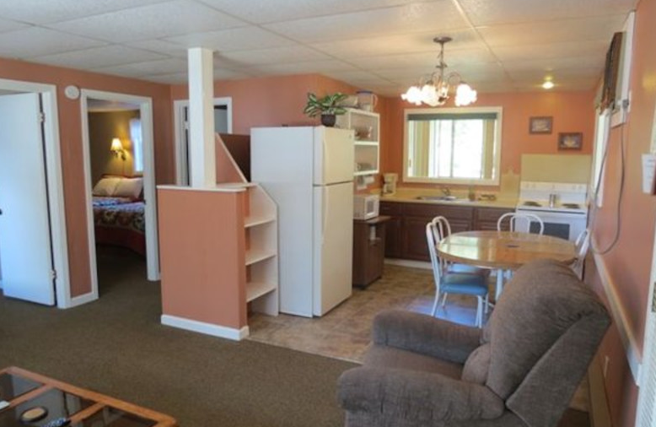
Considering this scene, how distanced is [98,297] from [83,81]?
2.15m

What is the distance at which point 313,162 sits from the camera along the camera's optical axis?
160 inches

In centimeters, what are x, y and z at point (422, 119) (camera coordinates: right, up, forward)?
(131, 131, 654)

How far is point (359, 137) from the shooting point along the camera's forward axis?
5284 mm

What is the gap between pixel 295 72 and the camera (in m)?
4.60

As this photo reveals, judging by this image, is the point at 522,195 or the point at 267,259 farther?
the point at 522,195

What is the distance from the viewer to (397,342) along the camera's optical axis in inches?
94.4

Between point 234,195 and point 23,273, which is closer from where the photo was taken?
point 234,195

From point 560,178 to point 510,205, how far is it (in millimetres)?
808

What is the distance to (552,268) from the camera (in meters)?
1.99

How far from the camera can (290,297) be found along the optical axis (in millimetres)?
4302

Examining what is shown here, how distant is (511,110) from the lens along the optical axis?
19.8ft

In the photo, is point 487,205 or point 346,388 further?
point 487,205

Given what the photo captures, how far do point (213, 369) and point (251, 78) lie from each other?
3.04m

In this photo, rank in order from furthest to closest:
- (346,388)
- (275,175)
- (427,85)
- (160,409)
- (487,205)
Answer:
(487,205) → (275,175) → (427,85) → (160,409) → (346,388)

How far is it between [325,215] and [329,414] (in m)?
1.85

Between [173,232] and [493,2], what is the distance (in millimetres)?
2894

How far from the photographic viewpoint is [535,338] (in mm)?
1677

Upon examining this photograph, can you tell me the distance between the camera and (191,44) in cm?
350

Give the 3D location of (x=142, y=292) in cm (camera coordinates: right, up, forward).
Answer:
(-198, -84, 503)

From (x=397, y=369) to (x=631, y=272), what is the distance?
1.09 m

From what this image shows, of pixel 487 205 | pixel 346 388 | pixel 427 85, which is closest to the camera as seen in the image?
pixel 346 388

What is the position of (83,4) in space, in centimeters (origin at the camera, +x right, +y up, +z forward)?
(-132, 113, 255)
